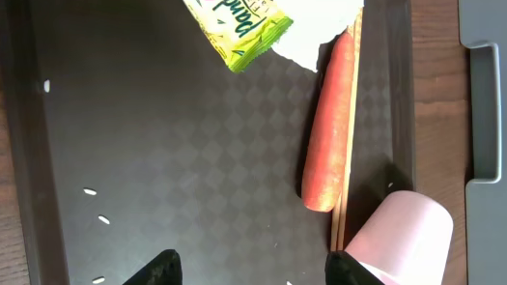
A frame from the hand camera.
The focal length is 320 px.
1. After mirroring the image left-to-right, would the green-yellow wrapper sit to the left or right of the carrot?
Right
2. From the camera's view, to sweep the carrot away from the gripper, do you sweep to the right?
Yes
